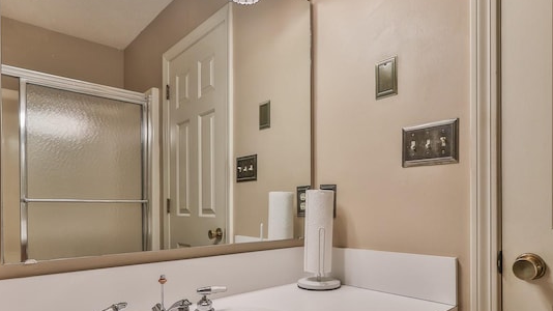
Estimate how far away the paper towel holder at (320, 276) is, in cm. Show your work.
Edge pixels: (319, 228), (319, 290)
True size ~ 20.8 cm
Size in the image = 290 - 228 = 62 px
Focal length ~ 360 px
Distance from the camera = focal length * true size / size in the image = 360 * 20.8 / 62 = 120.8 cm
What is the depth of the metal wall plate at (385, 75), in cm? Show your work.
Edge pixels: (386, 59), (386, 97)
True size ~ 12.0 cm
Size in the image = 97 - 59 = 38 px
Distance from the camera = focal length * true size / size in the image = 360 * 12.0 / 38 = 113.7 cm
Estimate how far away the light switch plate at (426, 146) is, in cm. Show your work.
Edge pixels: (401, 142), (459, 142)
True size ~ 16.7 cm
Size in the image = 459 - 401 = 58 px
Distance from the camera = focal length * true size / size in the image = 360 * 16.7 / 58 = 103.7 cm
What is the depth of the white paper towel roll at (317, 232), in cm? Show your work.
Edge pixels: (320, 189), (317, 275)
True size ~ 28.6 cm
Size in the image = sqrt((320 - 317)**2 + (275 - 189)**2) = 86 px
Distance from the camera = focal length * true size / size in the image = 360 * 28.6 / 86 = 119.7 cm
